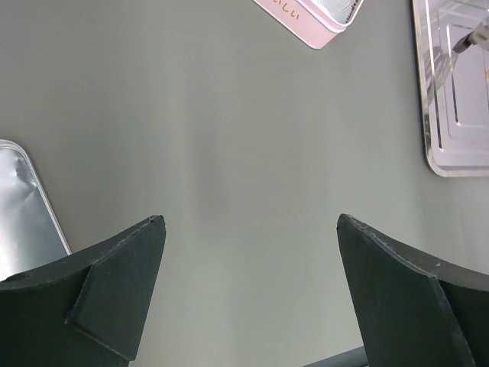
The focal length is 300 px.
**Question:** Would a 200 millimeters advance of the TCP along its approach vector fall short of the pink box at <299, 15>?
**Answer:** Yes

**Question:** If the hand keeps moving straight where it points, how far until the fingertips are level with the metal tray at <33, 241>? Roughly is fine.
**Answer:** The metal tray at <33, 241> is 51 millimeters ahead.

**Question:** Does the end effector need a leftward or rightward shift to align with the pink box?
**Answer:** From what I can see, right.

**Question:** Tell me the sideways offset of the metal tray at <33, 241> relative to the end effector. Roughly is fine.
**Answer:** 200 millimeters left to line up with the metal tray at <33, 241>.

